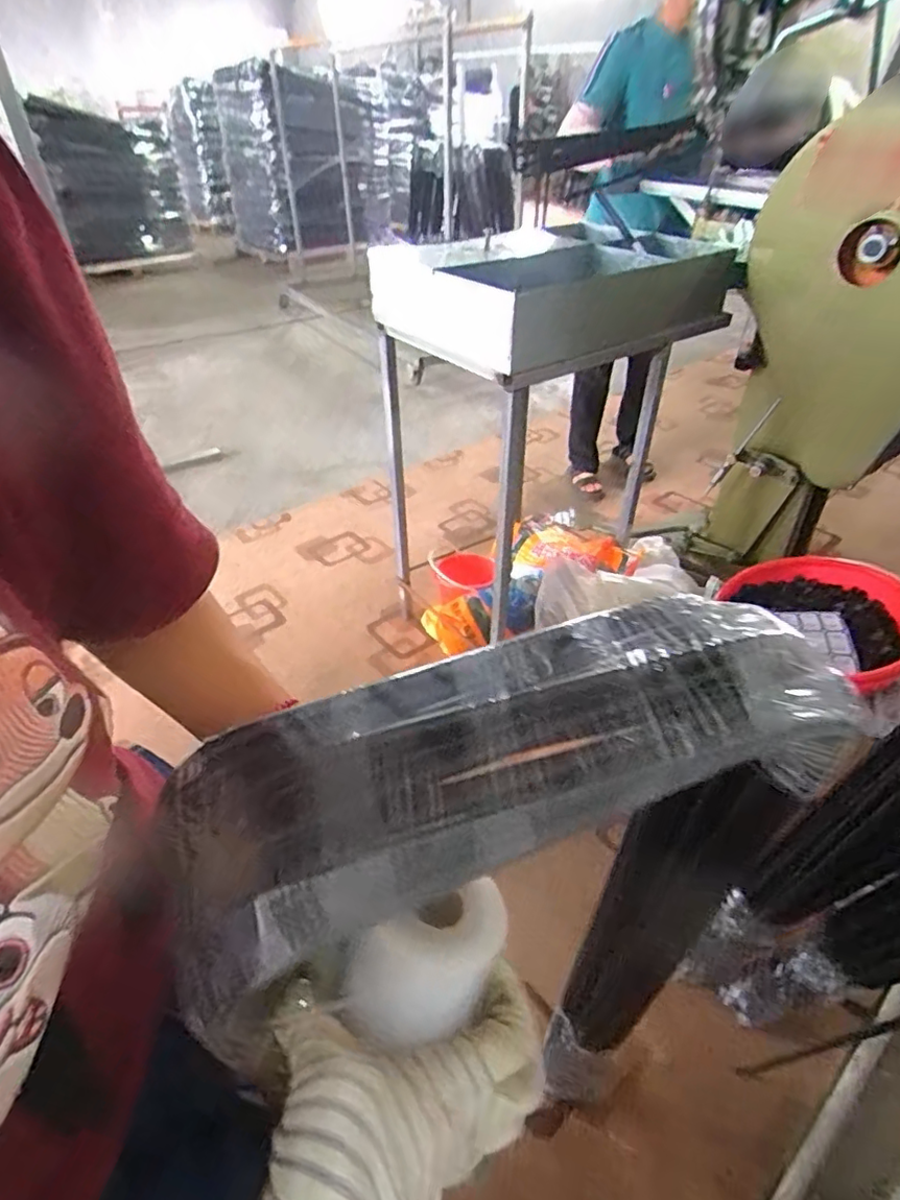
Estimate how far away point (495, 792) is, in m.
0.263
